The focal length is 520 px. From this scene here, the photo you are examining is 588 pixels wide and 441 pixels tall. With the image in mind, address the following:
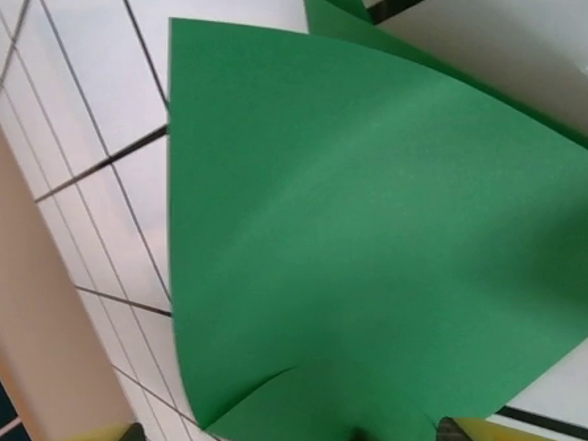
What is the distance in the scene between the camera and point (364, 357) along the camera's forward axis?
154 millimetres

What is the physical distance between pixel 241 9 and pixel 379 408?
0.129 meters

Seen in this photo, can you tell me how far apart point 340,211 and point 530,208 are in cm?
4.2

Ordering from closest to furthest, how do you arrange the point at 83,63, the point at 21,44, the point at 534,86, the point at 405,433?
the point at 534,86 < the point at 405,433 < the point at 83,63 < the point at 21,44

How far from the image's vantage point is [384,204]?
4.75 inches

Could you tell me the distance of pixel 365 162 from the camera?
0.116 metres

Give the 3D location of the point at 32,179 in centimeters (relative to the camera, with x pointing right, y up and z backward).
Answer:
(-25.9, 4.0, -50.8)

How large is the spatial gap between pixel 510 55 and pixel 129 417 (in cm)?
71.3

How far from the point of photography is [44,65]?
324mm

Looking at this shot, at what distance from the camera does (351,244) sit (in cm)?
13.0

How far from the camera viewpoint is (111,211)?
0.336 metres

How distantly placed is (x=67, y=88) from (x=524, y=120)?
27.9 centimetres

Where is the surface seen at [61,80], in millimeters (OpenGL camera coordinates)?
(-138, 83, -309)

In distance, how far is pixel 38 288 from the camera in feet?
2.081

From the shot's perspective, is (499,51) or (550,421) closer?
(499,51)

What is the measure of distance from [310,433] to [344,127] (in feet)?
0.352

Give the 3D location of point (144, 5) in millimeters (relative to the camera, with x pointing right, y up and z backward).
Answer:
(-55, 79, -195)

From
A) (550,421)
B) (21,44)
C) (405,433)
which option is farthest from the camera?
(21,44)

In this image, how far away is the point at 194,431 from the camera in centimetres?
39.8

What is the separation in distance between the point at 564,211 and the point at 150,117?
179 millimetres

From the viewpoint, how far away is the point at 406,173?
114 millimetres

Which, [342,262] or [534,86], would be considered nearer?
[534,86]
